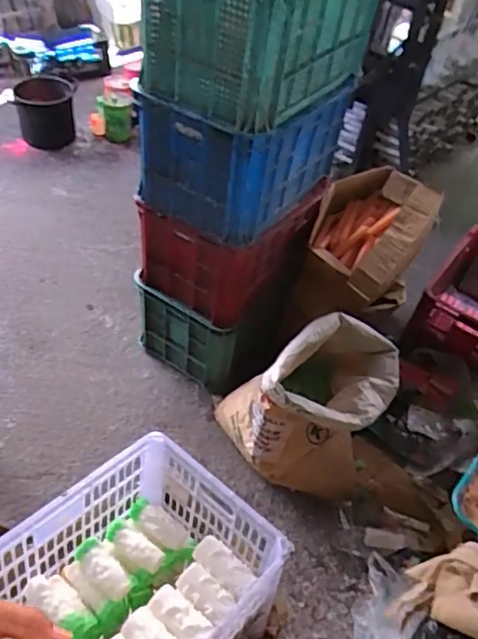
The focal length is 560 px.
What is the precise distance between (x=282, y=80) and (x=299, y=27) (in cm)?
9.8

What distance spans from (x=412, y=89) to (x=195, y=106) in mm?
1411

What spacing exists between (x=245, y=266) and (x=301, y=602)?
2.620ft

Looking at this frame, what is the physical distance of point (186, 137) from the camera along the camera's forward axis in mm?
1220

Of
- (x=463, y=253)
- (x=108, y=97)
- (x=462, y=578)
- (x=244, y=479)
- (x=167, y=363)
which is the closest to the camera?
(x=462, y=578)

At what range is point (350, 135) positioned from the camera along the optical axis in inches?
99.25

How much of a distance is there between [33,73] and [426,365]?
77.33 inches

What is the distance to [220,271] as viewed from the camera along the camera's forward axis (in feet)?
4.458

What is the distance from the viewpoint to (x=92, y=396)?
1573 millimetres

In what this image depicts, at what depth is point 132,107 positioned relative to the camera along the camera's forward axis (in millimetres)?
2360

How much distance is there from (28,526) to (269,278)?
0.949 metres

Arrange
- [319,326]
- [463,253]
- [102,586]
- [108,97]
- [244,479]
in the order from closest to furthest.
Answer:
[102,586] → [319,326] → [244,479] → [463,253] → [108,97]

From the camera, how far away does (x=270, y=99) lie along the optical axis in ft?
3.637

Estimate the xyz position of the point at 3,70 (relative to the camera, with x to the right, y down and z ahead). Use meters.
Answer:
(-1.047, -1.107, 2.495)

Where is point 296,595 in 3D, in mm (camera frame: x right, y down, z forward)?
(134, 642, 1298)

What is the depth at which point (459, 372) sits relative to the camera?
171.6 cm

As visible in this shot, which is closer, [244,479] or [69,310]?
[244,479]

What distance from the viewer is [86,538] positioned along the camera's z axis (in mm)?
862

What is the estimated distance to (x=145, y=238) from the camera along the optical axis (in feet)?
4.678

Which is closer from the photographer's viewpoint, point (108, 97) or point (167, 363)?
point (167, 363)

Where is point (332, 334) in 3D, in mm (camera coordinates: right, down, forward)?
(220, 35, 1337)

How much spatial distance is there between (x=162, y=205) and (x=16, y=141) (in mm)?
1080

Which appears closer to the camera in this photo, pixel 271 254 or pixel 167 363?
pixel 271 254
